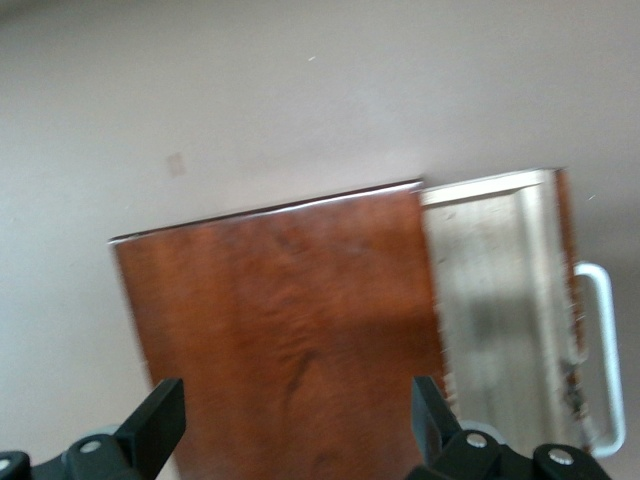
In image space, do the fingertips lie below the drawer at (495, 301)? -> yes
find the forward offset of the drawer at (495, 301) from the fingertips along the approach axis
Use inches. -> 7 in
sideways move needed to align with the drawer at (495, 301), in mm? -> 164 mm right
